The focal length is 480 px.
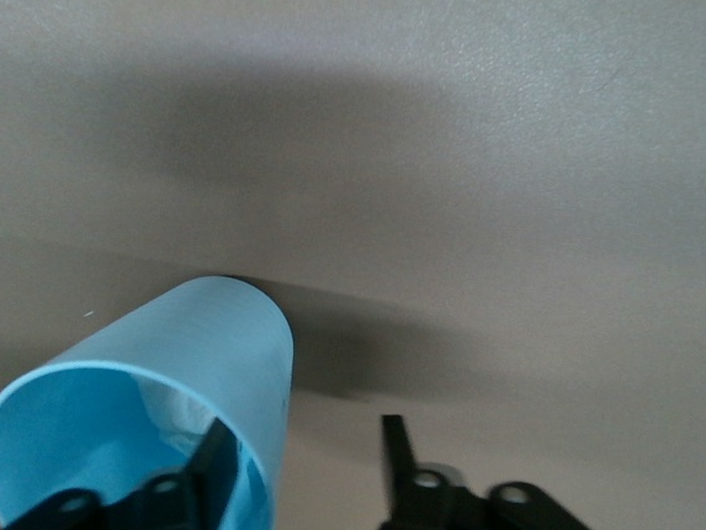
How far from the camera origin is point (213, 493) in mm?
129

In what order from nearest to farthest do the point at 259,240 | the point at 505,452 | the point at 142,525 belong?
the point at 142,525 → the point at 259,240 → the point at 505,452

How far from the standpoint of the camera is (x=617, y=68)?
146 mm

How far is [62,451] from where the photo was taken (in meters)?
0.142

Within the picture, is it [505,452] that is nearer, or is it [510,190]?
[510,190]

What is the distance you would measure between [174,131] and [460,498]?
14.2 centimetres

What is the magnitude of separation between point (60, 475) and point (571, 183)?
0.185 meters

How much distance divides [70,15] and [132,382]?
0.126m

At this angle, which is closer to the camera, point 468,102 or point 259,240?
point 468,102

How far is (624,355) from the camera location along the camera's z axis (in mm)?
178

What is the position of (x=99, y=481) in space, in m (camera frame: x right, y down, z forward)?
(-0.081, 0.069, 0.149)

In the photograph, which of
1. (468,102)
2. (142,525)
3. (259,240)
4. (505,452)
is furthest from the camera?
(505,452)

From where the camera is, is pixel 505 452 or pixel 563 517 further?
pixel 505 452

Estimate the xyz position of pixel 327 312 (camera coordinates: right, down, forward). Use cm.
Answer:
(-1.0, 1.8, 18.0)

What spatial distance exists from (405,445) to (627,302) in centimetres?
9.7

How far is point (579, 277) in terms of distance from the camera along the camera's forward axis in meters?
0.169

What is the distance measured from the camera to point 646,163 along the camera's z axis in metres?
0.155

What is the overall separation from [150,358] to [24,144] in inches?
4.39

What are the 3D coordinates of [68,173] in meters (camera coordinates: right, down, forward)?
(-0.103, -0.033, 0.168)

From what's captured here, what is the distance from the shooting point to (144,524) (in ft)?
0.311

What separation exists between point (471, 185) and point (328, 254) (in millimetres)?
55

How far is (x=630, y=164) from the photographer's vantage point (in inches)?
6.12

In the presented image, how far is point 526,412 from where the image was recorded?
0.189 meters
